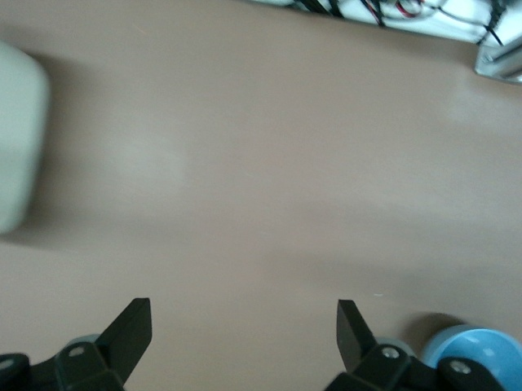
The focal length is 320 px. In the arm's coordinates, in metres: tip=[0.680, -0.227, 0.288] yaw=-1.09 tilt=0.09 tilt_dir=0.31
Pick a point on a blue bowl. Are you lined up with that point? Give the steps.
Blue bowl: pixel (492, 348)
Spot straight below the gripper: (253, 243)
Gap right in the image ≈ 0.324 m
Gap up in the image ≈ -0.150 m
Image right, in the arm's axes = (cos(yaw), sin(yaw)) = (cos(-1.09), sin(-1.09)) = (0.462, -0.887)
Image up, in the arm's axes = (-sin(yaw), cos(yaw)) = (0.887, 0.462)
Move = gap right × image right + gap up × image up = 0.324 × (0.462, -0.887) + (-0.150) × (0.887, 0.462) = (0.017, -0.357) m
New position = tip + move = (0.680, -0.227) + (0.017, -0.357) = (0.697, -0.584) m
Distance to move = √(0.017² + (-0.357)²) = 0.357 m
Lined up (within 0.02 m)? 0.357 ≥ 0.02, so no
